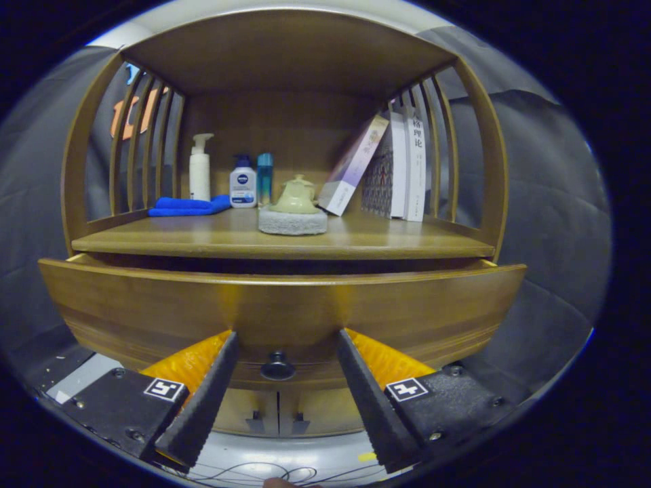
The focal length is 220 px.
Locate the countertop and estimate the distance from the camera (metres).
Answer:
(390, 240), 0.213 metres

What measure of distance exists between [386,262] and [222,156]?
45.8cm

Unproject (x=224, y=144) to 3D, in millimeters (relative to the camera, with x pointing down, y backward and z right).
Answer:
(-275, -425, -228)

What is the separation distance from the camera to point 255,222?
27.5 cm

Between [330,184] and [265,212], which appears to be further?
[330,184]

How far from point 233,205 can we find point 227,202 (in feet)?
0.064

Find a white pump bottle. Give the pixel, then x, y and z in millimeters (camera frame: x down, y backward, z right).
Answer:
(199, 168), at (-182, -368, -250)

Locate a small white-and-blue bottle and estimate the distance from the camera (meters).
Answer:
(243, 181), 0.434 meters

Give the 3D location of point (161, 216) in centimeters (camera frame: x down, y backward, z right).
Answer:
(-6.0, -30.9, -29.1)

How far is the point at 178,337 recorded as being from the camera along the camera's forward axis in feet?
0.401

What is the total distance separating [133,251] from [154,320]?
84mm

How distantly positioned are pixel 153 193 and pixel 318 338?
17.01 inches

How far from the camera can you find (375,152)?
16.67 inches

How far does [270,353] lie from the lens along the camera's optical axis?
137mm

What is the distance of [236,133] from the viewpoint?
0.421m

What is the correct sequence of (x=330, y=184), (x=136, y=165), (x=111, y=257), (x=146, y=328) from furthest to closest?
(x=330, y=184)
(x=136, y=165)
(x=111, y=257)
(x=146, y=328)

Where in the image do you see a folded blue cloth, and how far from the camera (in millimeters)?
(187, 205), 326 millimeters

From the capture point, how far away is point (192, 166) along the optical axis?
36.1cm

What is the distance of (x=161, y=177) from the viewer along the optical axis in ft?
1.097

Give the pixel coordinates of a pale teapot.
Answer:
(296, 195)

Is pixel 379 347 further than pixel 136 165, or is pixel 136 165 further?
pixel 136 165

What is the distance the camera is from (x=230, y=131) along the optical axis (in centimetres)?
41.6
